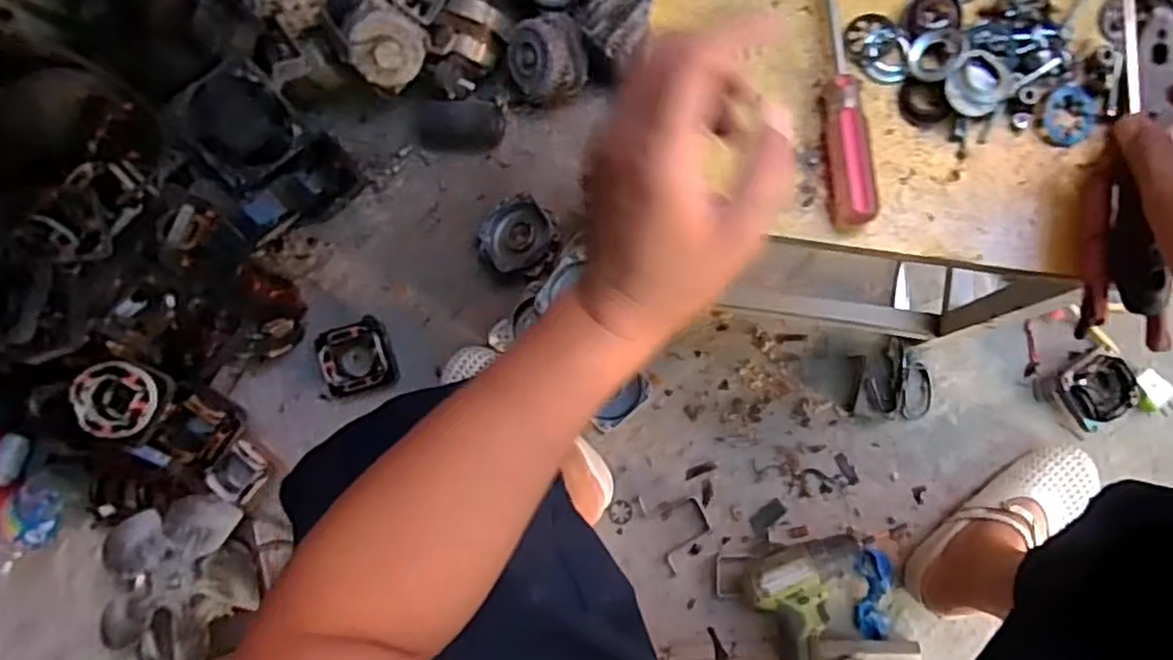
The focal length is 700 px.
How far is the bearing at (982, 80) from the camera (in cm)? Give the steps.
Opposite edges: (943, 84), (1012, 84)
Real size ≈ 4.0 cm
Size in pixels = 1012 − 943 = 69 px
Distance from the camera = focal length × real size ÷ size in pixels = 700 × 4.0 ÷ 69 = 40.6 cm
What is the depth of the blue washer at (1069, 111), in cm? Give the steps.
Opposite edges: (1069, 82), (1069, 148)
Real size ≈ 3.9 cm
Size in pixels = 148 − 82 = 66 px
Distance from the camera = focal length × real size ÷ size in pixels = 700 × 3.9 ÷ 66 = 41.4 cm
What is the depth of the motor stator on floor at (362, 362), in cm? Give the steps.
Opposite edges: (319, 372), (392, 347)
Real size ≈ 9.4 cm
Size in pixels = √((392 − 319)² + (372 − 347)²) = 77 px
Distance from the camera = focal length × real size ÷ size in pixels = 700 × 9.4 ÷ 77 = 85.5 cm
